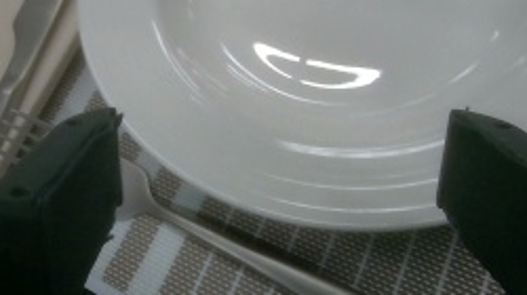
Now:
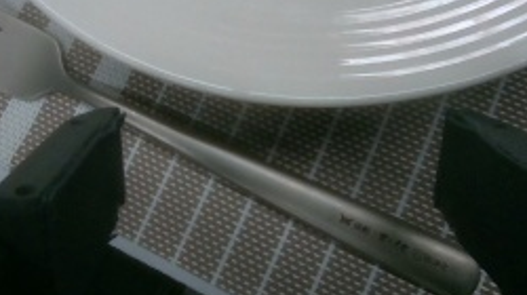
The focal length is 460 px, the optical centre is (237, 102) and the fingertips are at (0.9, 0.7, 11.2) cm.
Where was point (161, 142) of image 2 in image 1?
[231, 256]
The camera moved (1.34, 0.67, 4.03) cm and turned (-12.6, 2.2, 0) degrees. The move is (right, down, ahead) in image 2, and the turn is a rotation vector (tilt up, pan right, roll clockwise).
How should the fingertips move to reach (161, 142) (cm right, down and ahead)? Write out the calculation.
In image 1: (231, 256)
Lens distortion: small
With the camera's turn undone = (231, 256) rotated by (12.6, -2.2, 0) degrees = (214, 150)
Disparity in x = 214 - 161 = 53 px
Pixels from centre = 214 - 237 = -23 px
Depth = (focal length × move right - pixels from centre × move ahead) / disparity = (460 × 1.34 - (-23) × 4.03) / 53 = (616.4 - (-92.69)) / 53 = 709.09 / 53 = 13.4 cm
Right of the camera = (x - centre x) × depth / focal length = (161 - 237) × 13.4 / 460 = -2.2 cm
Down from the camera = (y - centre y) × depth / focal length = (142 - 102) × 13.4 / 460 = 1.2 cm
Offset = (right, down, depth) - fingertips = (-2.2, 1.2, 13.4) - (0.9, 0.7, 11.2) = (-3.1, 0.5, 2.2) cm
Between the fingers? no
